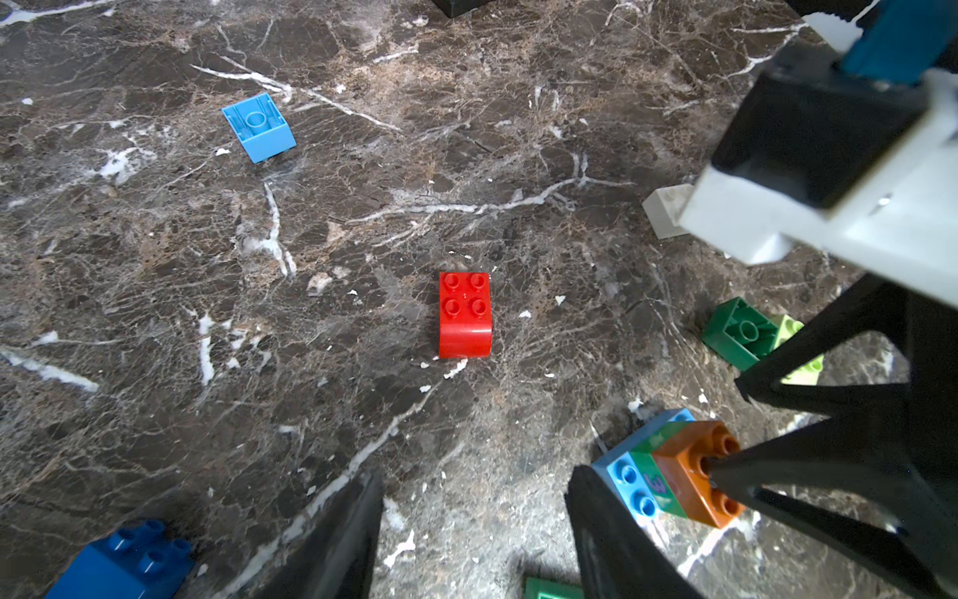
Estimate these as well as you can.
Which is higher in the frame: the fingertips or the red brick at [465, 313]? The red brick at [465, 313].
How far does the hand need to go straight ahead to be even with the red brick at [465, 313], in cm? Around 11.3 cm.
